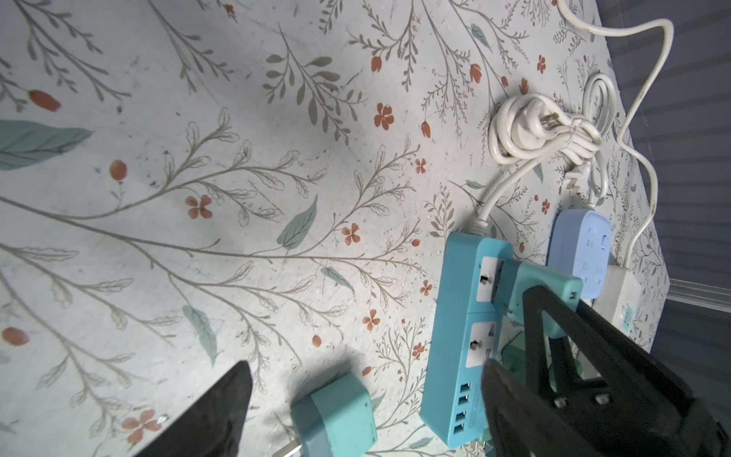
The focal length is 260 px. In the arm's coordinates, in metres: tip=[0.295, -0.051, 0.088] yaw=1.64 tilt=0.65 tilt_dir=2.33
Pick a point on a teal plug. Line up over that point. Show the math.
Teal plug: at (333, 419)
Going straight down, the gripper lands at: (300, 308)
Error right in the picture ~ 0.012 m
Error up in the picture ~ -0.059 m
Picture right, in the arm's axes = (cos(yaw), sin(yaw)) = (cos(1.64), sin(1.64)) = (-0.069, 0.998)
Picture up, in the arm's axes = (-sin(yaw), cos(yaw)) = (-0.998, -0.069)
Move = error right * picture right + error up * picture up = 0.012 * (-0.069, 0.998) + (-0.059) * (-0.998, -0.069) = (0.058, 0.016) m
New position = tip + move = (0.295, -0.051) + (0.058, 0.016) = (0.353, -0.035) m
Length of the move = sqrt(0.058**2 + 0.016**2) = 0.060 m
Lined up already (within 0.02 m)? 0.060 >= 0.02, so no
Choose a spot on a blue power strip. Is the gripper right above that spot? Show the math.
Blue power strip: at (465, 334)
Going straight down, the gripper lands at: (300, 308)
Error right in the picture ~ 0.118 m
Error up in the picture ~ -0.031 m
Picture right, in the arm's axes = (cos(yaw), sin(yaw)) = (cos(1.64), sin(1.64)) = (-0.069, 0.998)
Picture up, in the arm's axes = (-sin(yaw), cos(yaw)) = (-0.998, -0.069)
Move = error right * picture right + error up * picture up = 0.118 * (-0.069, 0.998) + (-0.031) * (-0.998, -0.069) = (0.023, 0.120) m
New position = tip + move = (0.295, -0.051) + (0.023, 0.120) = (0.318, 0.069) m
Length of the move = sqrt(0.023**2 + 0.120**2) = 0.122 m
Lined up (within 0.02 m)? 0.122 >= 0.02, so no
